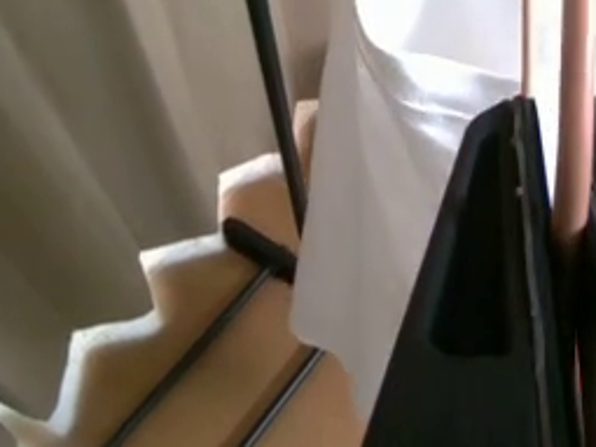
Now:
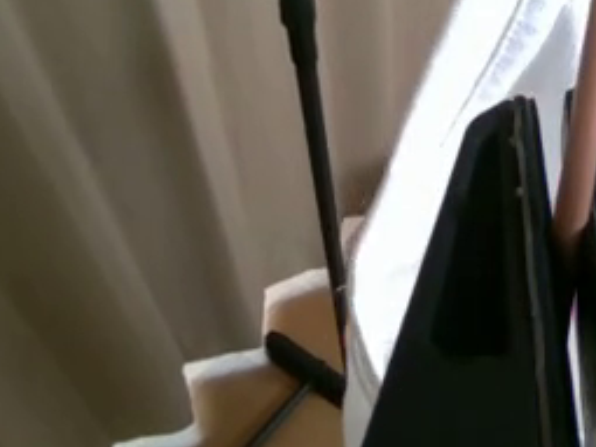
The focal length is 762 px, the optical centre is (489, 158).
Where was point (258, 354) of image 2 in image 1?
[215, 240]
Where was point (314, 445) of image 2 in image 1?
[275, 327]
